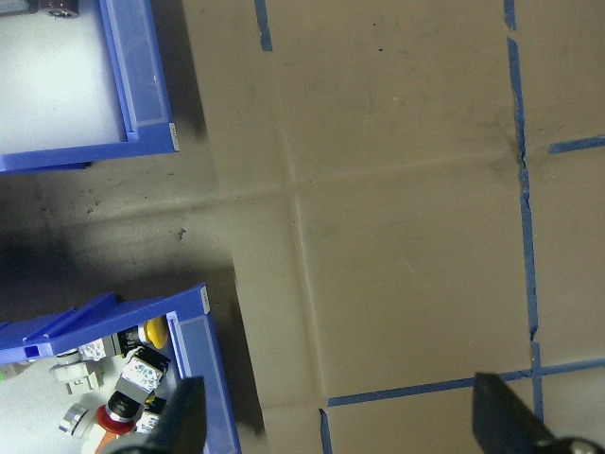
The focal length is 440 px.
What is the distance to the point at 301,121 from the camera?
0.436 m

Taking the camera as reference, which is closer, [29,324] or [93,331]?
[93,331]

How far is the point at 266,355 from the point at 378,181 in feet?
0.723

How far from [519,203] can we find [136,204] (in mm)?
393

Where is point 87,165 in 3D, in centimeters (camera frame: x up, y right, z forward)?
(6.1, -22.0, 43.8)

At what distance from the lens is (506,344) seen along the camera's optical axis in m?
0.473

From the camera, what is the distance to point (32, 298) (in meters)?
0.459

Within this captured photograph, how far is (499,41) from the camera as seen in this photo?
16.79 inches

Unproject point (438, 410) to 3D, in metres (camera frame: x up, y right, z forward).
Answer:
(-0.204, 0.146, 0.483)

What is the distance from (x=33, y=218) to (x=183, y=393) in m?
0.402

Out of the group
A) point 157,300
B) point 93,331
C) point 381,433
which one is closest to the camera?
point 93,331

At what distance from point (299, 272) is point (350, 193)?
0.098 meters

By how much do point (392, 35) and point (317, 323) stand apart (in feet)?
0.986

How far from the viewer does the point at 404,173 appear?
44.4 cm

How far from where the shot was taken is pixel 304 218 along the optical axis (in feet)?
1.476

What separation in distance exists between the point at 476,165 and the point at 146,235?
345 mm

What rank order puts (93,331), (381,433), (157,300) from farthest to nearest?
(381,433)
(157,300)
(93,331)

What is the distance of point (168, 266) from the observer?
1.495 feet

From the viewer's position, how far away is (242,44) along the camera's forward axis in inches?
16.70

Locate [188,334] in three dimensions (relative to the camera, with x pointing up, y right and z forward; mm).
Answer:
(-99, -107, 399)

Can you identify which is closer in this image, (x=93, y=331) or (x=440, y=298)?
(x=93, y=331)

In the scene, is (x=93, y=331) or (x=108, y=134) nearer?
(x=93, y=331)

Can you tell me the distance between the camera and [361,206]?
0.449 m
